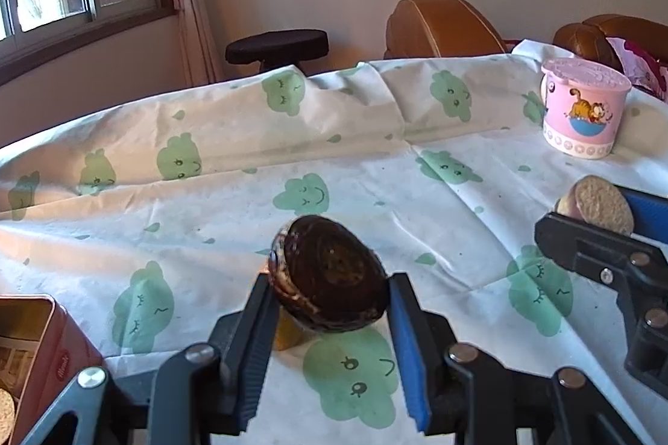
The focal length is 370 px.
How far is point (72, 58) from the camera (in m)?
1.191
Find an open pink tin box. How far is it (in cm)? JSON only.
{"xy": [56, 357], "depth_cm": 12.6}
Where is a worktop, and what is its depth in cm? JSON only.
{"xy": [222, 212], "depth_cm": 28.1}
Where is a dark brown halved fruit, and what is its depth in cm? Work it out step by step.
Location: (328, 282)
Edges: (276, 234), (374, 321)
Span in pixels = sqrt((374 - 276)**2 + (321 - 234)**2) = 131 px
Physical span ~ 4.0 cm
Depth = focal length * physical span / span in pixels = 370 * 4.0 / 131 = 11.3 cm
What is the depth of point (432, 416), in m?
0.064
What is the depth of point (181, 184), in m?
0.313
